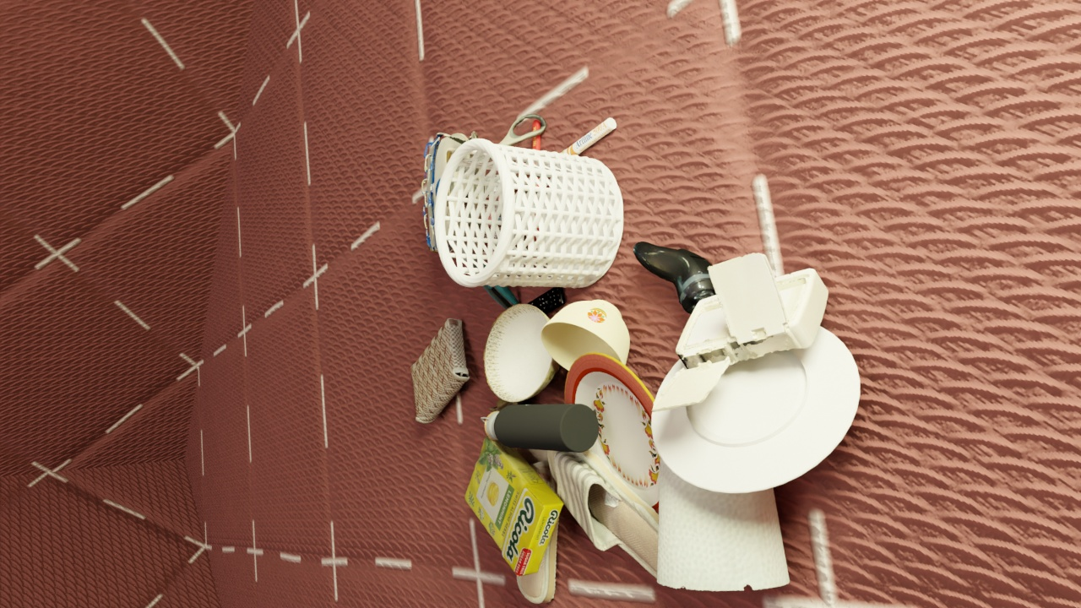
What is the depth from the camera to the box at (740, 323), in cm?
74.5
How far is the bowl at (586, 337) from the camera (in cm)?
100.9
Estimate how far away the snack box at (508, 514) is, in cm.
111.6
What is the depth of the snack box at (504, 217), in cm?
120.1
